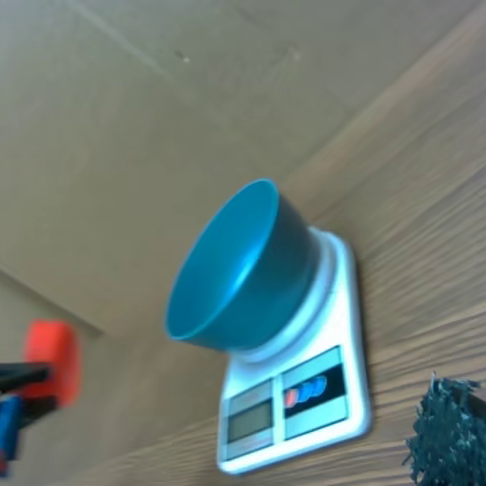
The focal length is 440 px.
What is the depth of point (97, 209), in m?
0.792
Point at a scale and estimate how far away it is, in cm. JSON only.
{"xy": [293, 396], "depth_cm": 34.2}
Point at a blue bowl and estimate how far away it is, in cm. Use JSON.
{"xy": [251, 223], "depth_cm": 47.0}
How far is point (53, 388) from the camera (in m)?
0.277
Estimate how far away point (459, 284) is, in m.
0.294
